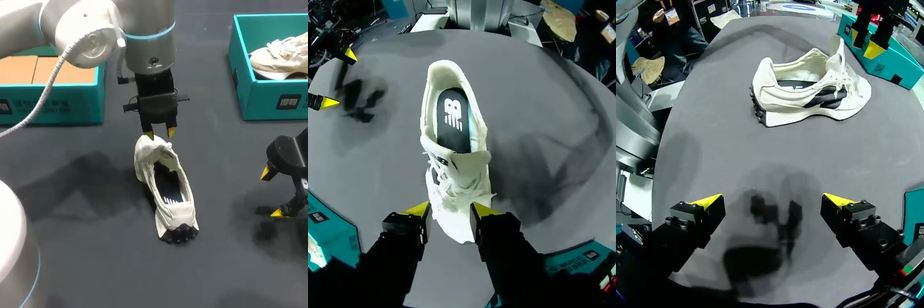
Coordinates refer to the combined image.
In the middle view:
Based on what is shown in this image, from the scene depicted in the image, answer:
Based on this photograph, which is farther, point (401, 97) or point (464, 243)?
point (401, 97)

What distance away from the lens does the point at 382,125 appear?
0.264 metres

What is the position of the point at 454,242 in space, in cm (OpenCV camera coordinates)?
(-1.4, 18.5, 23.9)

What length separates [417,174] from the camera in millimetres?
254

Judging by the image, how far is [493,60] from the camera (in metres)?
0.276

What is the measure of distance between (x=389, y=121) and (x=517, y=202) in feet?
1.063

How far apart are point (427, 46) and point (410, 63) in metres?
0.075

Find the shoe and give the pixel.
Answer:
(450,186)

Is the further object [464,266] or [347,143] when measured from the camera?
[347,143]

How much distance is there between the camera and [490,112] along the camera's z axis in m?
0.264

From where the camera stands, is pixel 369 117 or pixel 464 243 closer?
pixel 464 243

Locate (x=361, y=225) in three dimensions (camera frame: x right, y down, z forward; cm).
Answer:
(-25.8, 18.6, 24.1)

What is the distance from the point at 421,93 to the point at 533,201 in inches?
13.15

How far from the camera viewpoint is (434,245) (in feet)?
0.781

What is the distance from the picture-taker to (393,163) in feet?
0.840

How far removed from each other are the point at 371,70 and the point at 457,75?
32.0 cm

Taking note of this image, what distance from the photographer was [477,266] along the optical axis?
0.231 meters

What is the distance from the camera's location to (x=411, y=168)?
25.5cm
